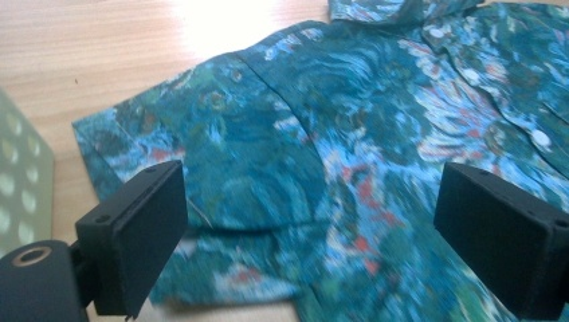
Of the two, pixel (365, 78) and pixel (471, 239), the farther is pixel (365, 78).
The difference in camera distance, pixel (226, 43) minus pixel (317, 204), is 7.2 cm.
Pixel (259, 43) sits 23.8 cm from the camera.
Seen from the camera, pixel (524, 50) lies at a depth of 27.7 cm.
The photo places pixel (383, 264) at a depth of 14.7 cm.
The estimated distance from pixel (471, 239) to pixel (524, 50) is 29.6 cm.
